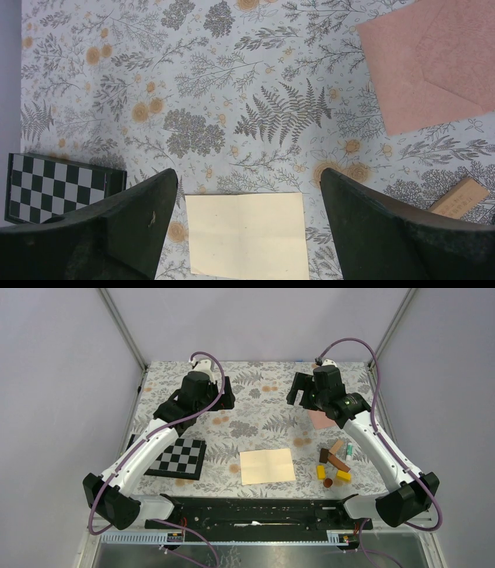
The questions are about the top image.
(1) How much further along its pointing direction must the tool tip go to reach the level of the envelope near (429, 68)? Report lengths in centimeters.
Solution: About 20.4 cm along the axis.
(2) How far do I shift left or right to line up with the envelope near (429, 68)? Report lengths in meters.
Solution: Roughly 0.237 m right.
